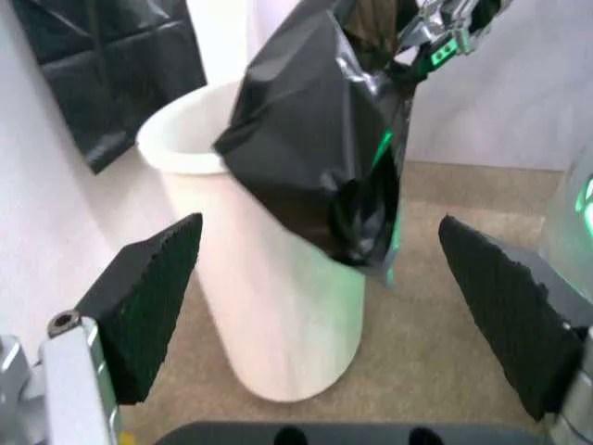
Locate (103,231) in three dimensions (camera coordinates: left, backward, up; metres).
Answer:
(0.323, -0.497, -0.005)

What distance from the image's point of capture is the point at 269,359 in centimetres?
35.2

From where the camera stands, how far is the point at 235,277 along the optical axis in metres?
0.295

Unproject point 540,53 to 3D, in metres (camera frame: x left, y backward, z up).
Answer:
(-0.481, -0.586, 0.258)

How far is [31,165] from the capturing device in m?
0.401

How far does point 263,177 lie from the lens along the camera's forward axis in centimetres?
19.2

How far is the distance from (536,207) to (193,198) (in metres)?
0.644

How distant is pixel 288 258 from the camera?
283mm

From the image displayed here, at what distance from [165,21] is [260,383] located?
1.625 feet

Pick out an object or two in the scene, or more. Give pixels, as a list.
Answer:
- bag (321, 140)

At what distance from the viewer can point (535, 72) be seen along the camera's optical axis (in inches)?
23.69

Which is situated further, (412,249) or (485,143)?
(485,143)

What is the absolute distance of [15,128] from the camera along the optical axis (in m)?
0.383

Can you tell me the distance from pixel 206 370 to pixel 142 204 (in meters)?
0.272

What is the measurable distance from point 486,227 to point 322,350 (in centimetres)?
40.5

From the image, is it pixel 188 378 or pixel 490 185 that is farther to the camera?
pixel 490 185

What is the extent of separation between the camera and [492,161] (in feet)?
2.296

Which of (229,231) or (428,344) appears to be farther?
(428,344)
